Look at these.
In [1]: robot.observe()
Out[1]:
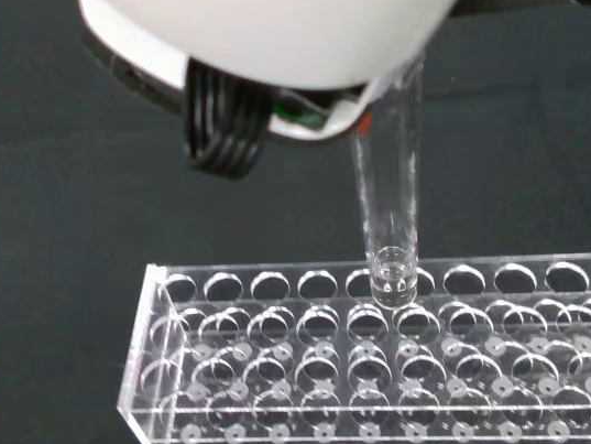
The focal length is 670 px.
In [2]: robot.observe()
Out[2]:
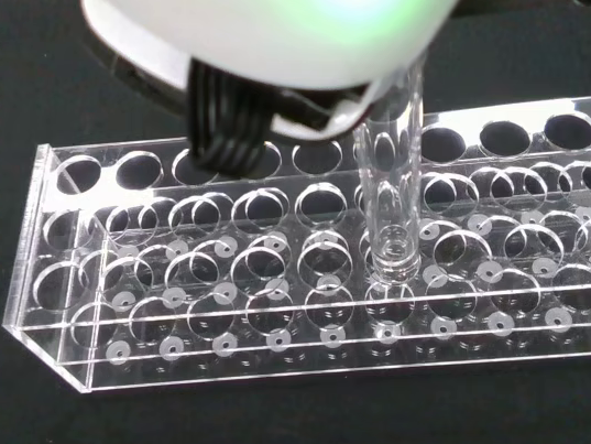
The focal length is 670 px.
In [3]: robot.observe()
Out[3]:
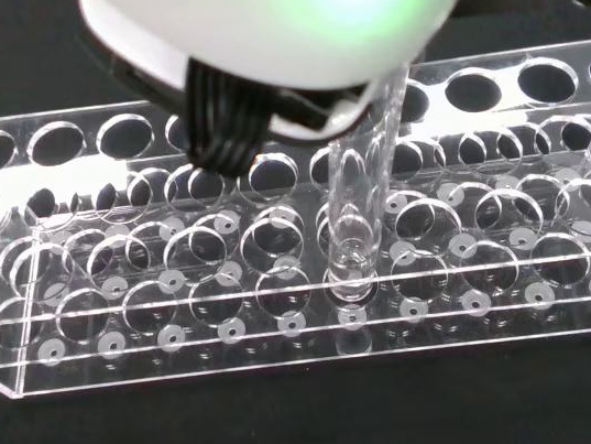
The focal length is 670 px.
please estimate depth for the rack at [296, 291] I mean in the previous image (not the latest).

11.1 inches

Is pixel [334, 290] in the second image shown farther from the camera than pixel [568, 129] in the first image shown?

no

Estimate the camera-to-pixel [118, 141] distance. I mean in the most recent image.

11.9 inches

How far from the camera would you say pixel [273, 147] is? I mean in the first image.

19.5 inches

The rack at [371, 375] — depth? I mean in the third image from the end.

13.8 inches

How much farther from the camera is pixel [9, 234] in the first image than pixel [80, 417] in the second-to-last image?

7.0 inches

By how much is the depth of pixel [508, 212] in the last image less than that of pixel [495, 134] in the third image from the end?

8.5 inches

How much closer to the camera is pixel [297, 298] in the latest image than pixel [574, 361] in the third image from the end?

3.6 inches

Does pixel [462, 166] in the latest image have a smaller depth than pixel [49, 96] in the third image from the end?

yes

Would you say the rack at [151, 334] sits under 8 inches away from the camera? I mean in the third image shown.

no

